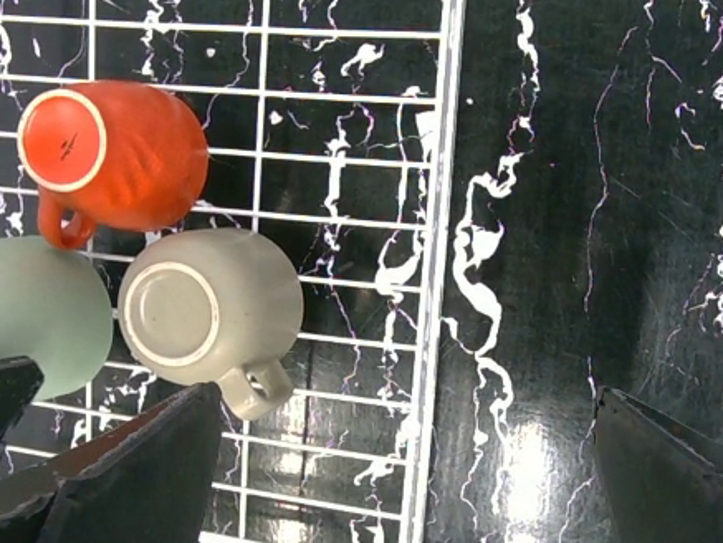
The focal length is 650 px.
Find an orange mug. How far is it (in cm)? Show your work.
Position in the image: (114, 149)
Opposite edges: (31, 176), (203, 136)
Span in pixels = sqrt((203 - 31)^2 + (176 - 136)^2) = 177 px
Actual span ≈ 7.0 cm
Distance from the camera = focal length * actual span / span in pixels = 650 * 7.0 / 177 = 25.7 cm
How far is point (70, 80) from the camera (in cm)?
34.6
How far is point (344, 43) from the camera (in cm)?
31.8
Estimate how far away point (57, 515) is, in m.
0.082
